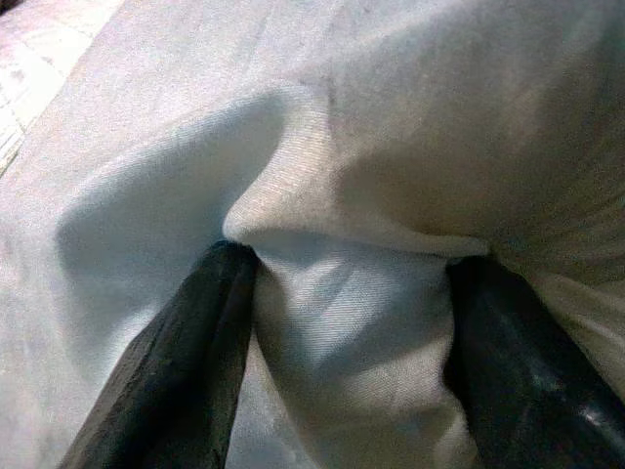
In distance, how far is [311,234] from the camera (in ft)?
0.241

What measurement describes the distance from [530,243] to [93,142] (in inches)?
4.87

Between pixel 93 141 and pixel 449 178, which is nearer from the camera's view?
pixel 449 178

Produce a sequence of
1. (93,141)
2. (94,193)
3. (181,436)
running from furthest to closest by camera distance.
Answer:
(93,141) → (94,193) → (181,436)

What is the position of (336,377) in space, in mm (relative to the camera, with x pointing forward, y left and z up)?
(83, -5, -30)

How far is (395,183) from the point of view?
0.069m

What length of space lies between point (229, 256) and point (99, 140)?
2.69 inches

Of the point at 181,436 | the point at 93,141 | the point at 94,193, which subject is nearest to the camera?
the point at 181,436

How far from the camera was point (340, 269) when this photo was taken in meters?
0.077

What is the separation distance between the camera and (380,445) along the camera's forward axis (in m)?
0.085

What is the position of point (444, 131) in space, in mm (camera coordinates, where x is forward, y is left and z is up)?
(66, -22, 17)

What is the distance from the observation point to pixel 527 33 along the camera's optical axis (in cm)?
6.3

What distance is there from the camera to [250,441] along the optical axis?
3.61 inches

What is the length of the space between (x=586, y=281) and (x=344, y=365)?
0.057m

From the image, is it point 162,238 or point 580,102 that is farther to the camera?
point 162,238

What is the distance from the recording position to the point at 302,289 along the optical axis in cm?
8.2

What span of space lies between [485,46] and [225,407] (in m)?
0.077

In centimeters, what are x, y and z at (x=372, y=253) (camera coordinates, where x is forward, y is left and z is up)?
(7.5, -1.1, -0.4)

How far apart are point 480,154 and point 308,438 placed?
6.9 centimetres

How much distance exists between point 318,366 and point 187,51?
0.331 ft

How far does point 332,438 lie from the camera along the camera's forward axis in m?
0.087

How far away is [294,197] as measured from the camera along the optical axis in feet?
0.231
